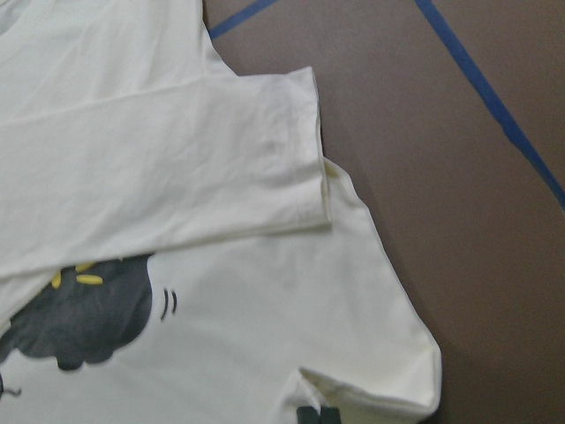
Using depth, how far is the point at (365, 239) from the point at (441, 283), in millimetres? Leave out the unit.

55

Using depth, how far is the point at (346, 114) from the point at (259, 352), in millimetres? Leave out the unit.

177

Using depth, how far is the point at (367, 50) from the point at (440, 359), in millimetres? Leave out the unit.

219

Please report the distance between the lens and the point at (367, 50). Use millimetres. Leave out the unit.

304

How much distance separates the camera from the point at (338, 233), in millimetres? Leave out the unit.

277

Does the point at (440, 359) lie beyond 200 mm of the camera?

yes

